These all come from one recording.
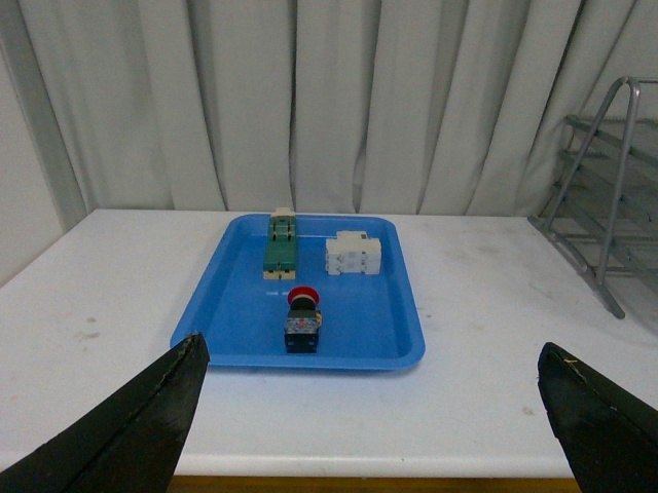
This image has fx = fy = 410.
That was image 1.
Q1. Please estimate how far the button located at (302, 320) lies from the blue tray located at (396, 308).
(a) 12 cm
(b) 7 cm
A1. (a)

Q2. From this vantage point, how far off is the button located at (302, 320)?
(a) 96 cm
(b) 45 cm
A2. (b)

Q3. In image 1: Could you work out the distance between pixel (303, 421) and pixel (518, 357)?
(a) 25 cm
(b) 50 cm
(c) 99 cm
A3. (a)

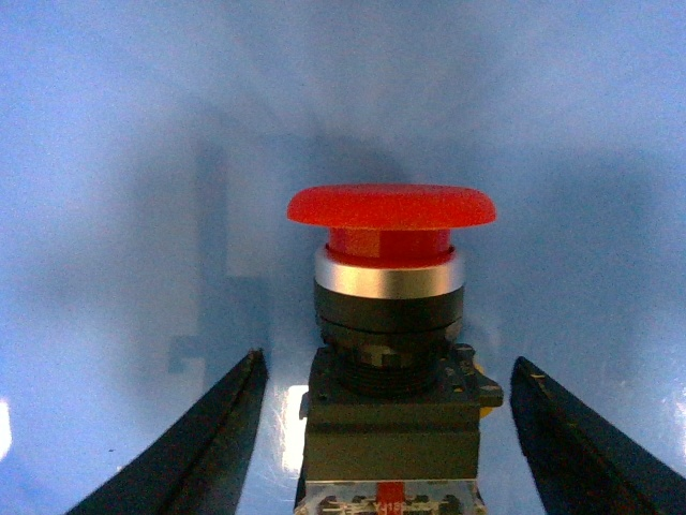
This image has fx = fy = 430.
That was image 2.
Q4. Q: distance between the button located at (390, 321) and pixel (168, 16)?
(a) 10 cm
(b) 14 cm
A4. (a)

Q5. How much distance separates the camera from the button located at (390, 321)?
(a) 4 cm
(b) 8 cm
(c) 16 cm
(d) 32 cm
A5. (b)

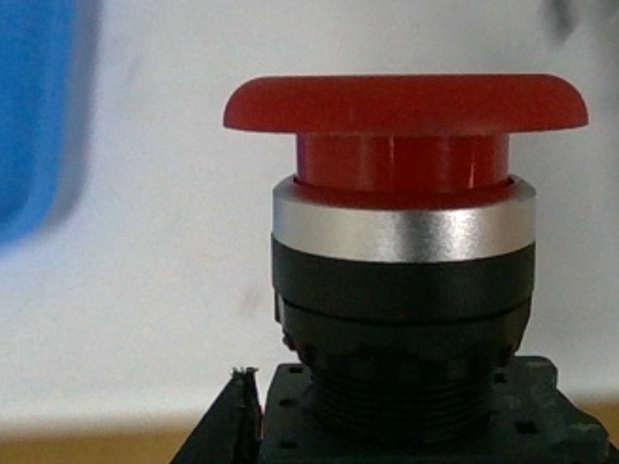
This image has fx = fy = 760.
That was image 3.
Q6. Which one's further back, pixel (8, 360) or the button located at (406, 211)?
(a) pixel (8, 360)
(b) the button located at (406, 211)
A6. (a)

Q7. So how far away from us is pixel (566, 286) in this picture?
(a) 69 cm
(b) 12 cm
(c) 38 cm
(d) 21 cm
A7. (c)

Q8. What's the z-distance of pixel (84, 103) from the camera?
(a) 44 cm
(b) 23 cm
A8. (a)

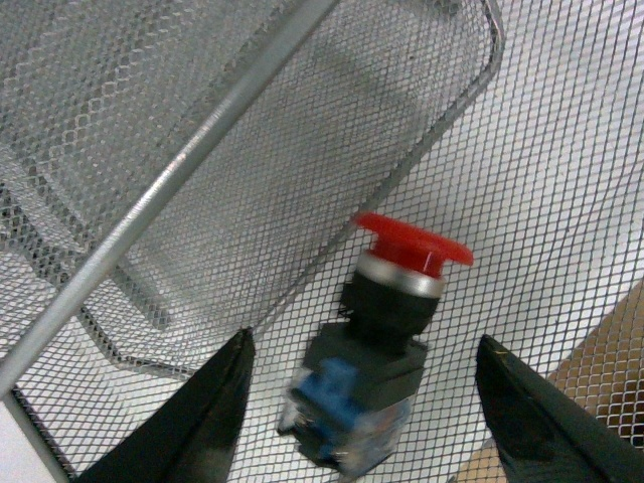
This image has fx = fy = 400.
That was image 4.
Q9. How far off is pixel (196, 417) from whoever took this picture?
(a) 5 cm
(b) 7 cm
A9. (b)

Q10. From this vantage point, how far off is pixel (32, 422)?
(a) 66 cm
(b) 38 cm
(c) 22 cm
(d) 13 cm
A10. (d)

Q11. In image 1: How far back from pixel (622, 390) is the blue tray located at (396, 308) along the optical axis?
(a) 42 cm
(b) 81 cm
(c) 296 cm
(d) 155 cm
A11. (a)

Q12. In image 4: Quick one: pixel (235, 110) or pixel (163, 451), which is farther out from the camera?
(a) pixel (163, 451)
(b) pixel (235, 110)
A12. (b)

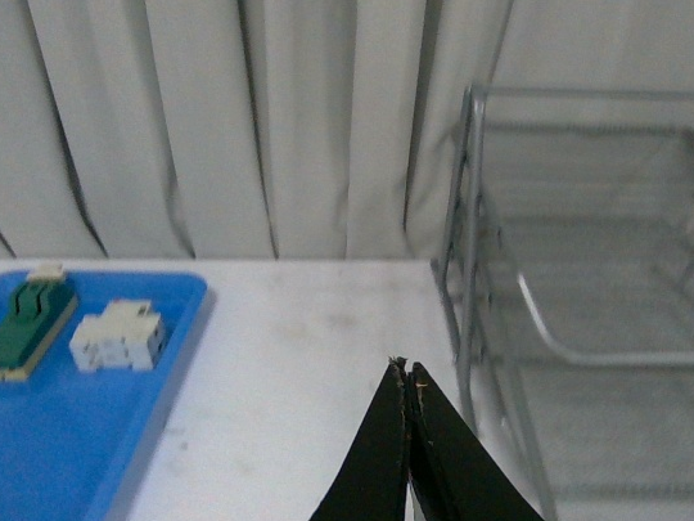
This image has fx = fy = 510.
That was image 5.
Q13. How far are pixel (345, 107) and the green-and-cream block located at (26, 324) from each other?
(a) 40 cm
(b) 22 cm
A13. (a)

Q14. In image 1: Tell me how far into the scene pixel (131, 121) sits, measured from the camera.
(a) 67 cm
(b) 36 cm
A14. (a)

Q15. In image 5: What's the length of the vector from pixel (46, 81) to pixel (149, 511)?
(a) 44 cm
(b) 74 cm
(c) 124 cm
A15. (a)

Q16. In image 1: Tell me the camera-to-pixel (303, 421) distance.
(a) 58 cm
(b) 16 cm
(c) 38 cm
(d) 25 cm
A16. (c)

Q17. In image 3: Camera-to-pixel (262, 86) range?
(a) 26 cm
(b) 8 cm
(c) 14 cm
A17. (b)

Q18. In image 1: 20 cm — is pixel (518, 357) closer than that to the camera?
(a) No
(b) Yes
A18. (a)

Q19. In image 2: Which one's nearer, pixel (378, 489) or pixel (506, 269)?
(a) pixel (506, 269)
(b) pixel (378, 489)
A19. (b)

